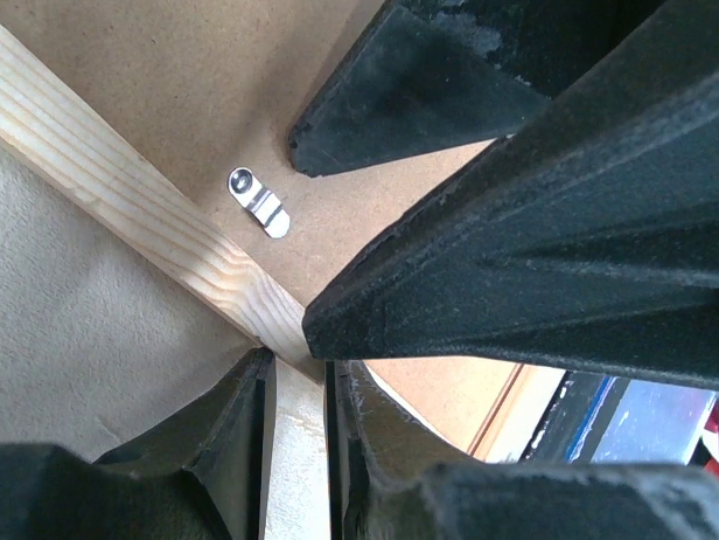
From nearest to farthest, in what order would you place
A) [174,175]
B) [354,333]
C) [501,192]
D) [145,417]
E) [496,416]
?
[501,192], [354,333], [174,175], [145,417], [496,416]

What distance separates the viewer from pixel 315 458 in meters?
0.186

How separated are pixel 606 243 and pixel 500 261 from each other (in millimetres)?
15

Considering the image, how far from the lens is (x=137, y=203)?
9.6 cm

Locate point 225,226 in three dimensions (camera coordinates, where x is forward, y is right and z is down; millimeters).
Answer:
(123, -33, -11)

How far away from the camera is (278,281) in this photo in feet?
0.454

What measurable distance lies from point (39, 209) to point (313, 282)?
0.239ft

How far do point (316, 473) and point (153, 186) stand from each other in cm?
13.3

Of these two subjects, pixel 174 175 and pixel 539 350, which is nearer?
pixel 539 350

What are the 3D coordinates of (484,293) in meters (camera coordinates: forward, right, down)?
(0.081, 0.020, 0.004)

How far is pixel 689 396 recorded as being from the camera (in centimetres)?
62.7

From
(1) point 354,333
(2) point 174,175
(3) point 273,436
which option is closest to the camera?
(1) point 354,333

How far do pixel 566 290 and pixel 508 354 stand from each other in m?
0.015

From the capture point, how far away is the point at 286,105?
0.127 m

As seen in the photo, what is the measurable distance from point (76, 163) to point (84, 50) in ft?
0.076

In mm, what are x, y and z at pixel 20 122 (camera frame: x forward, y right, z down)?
(79, -56, -24)

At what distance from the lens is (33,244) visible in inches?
4.02

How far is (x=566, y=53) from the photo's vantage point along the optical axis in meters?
0.111

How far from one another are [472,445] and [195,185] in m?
0.195

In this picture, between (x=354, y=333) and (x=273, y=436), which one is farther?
(x=273, y=436)

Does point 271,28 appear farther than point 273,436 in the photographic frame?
No

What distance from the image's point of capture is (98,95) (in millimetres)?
95

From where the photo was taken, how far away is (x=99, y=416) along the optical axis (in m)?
0.122
